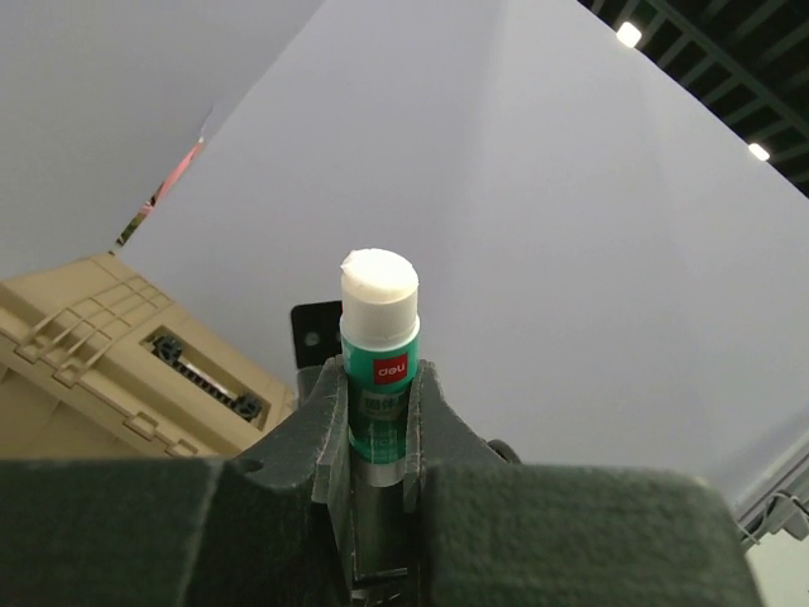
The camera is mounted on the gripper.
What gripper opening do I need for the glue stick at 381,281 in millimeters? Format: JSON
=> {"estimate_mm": 18}
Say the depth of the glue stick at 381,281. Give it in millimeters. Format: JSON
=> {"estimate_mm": 110}
